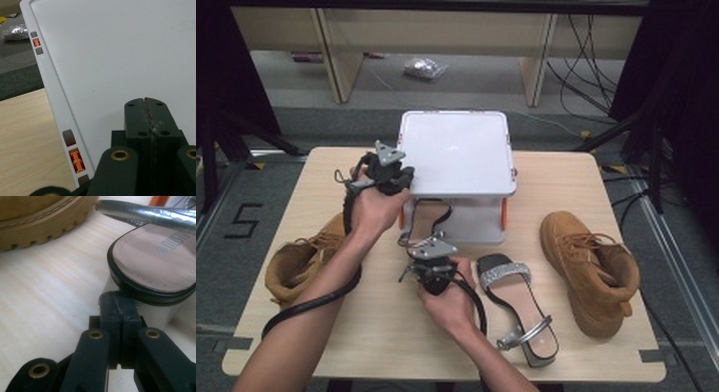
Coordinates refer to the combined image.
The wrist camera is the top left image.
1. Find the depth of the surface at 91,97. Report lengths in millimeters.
134mm from the camera.
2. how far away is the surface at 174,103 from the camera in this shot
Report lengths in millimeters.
Around 108mm.
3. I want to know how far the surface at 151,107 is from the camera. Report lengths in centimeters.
Somewhere near 9.1cm.
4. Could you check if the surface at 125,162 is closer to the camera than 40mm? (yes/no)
no
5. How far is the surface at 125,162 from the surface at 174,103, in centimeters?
It's about 5.5cm.
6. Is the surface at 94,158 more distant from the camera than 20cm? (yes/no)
no
